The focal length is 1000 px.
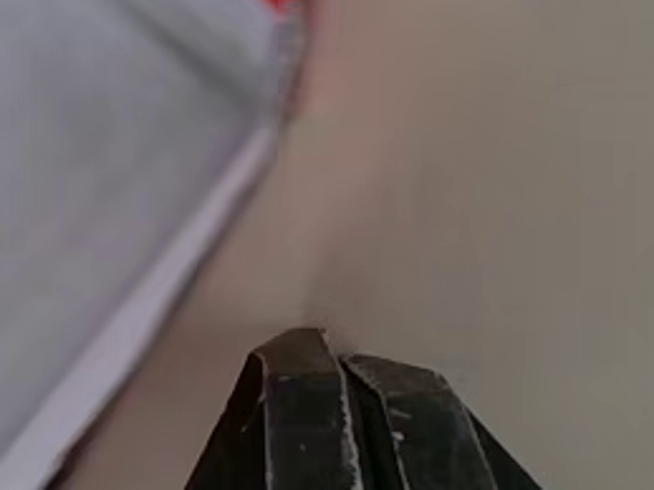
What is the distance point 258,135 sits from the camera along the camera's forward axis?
101 mm

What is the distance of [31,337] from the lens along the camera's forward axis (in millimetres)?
99

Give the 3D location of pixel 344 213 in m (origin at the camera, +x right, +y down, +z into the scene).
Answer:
(0.002, -0.003, 0.106)

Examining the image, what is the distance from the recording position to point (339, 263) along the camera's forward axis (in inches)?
3.86

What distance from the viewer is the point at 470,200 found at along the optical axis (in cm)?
10.4

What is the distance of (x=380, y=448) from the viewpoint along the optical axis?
0.072 m

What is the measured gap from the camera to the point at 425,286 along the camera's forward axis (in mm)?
104

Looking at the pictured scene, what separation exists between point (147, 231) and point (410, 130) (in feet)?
0.095

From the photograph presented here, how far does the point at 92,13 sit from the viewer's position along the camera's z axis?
101mm

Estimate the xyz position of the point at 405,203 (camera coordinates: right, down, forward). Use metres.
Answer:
(0.008, -0.004, 0.106)

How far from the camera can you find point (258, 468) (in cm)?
7.0

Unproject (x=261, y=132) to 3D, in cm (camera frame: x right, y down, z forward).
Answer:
(-0.7, -1.1, 10.1)

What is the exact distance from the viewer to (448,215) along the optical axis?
0.344 ft
